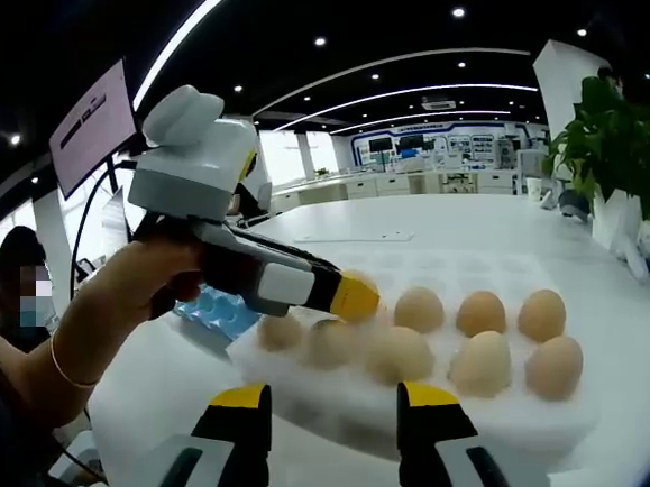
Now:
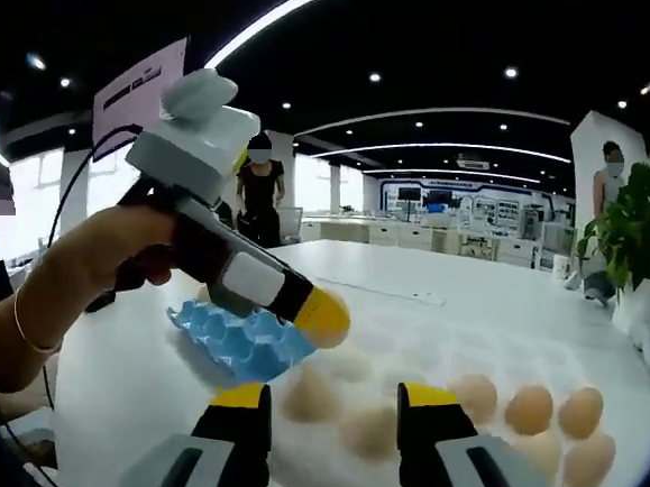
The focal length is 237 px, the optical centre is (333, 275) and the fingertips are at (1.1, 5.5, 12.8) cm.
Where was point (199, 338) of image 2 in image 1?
[211, 323]
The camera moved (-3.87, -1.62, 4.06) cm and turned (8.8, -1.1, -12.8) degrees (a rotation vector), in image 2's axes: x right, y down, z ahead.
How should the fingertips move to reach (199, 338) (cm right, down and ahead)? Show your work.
In image 1: (211, 323)
Lens distortion: too large to triangulate
Depth by eye ~ 22.1 cm
Right of the camera ~ -14.6 cm
Down from the camera ~ 6.9 cm
From the fingertips = (right, down, depth) - fingertips = (-14.6, 6.9, 22.1) - (1.1, 5.5, 12.8) = (-15.7, 1.4, 9.3) cm
Between the fingers? no
